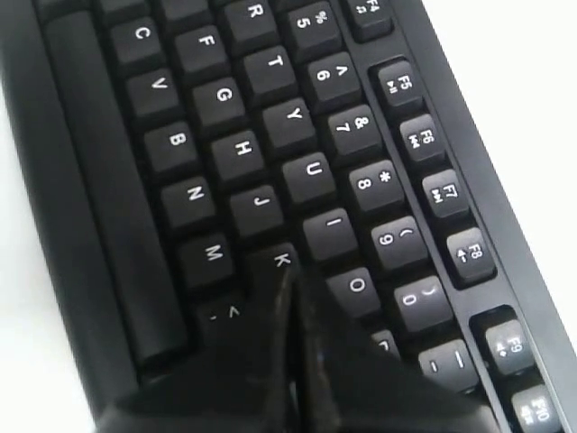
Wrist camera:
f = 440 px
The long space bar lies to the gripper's left.
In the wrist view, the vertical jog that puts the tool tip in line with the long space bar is one inch up.
